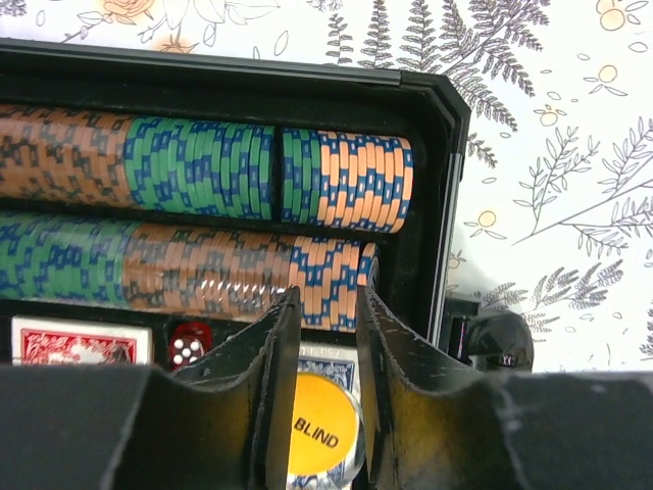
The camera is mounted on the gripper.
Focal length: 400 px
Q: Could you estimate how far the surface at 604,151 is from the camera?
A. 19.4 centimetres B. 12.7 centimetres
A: A.
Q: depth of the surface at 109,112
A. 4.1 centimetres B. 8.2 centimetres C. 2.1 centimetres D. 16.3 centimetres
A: D.
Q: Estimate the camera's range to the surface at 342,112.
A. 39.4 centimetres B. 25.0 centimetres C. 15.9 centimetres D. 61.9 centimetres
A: C.
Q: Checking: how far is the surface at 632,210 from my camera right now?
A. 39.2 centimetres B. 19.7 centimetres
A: B.
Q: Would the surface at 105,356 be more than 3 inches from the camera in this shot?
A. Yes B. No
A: A.
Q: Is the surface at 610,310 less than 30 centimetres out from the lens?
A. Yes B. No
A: A.
